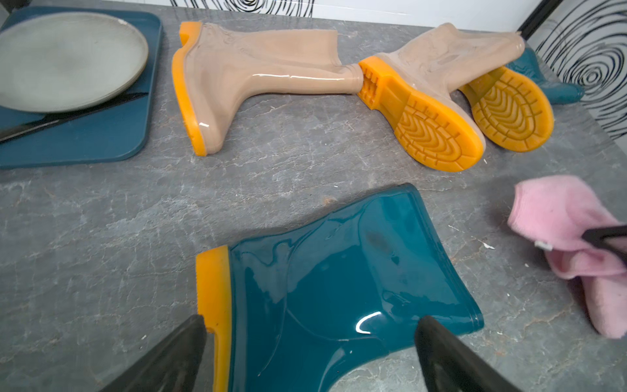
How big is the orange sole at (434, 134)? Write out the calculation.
Actual size: about 20.9 cm
Edge pixels: (363, 84), (474, 163)
Apparent size = sqrt((474 - 363)^2 + (163 - 84)^2) = 136 px
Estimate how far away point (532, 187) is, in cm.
28.1
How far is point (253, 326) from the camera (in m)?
0.178
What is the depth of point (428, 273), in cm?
25.0
